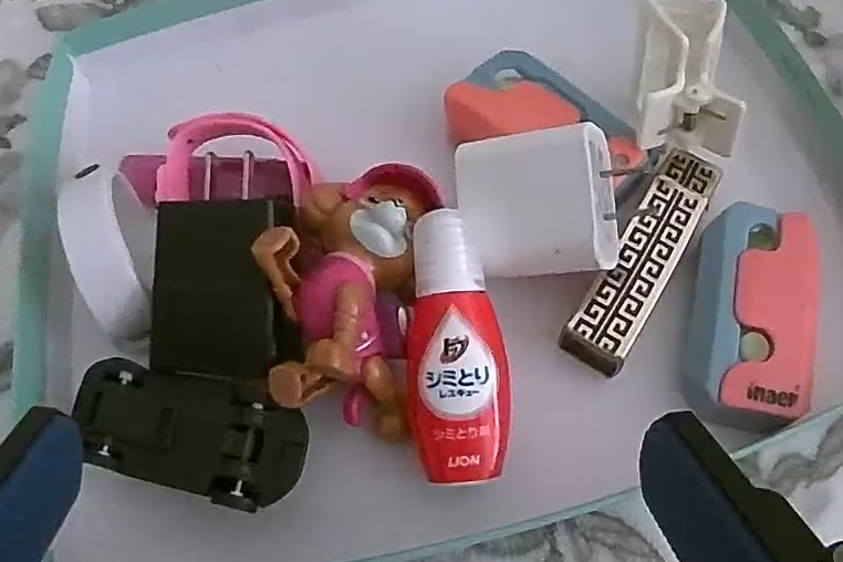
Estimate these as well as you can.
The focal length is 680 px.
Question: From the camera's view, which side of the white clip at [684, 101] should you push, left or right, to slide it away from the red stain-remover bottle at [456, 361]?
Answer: Left

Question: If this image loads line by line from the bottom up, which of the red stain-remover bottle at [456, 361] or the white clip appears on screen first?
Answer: The red stain-remover bottle

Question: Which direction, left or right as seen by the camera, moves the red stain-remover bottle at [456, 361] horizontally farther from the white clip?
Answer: Left

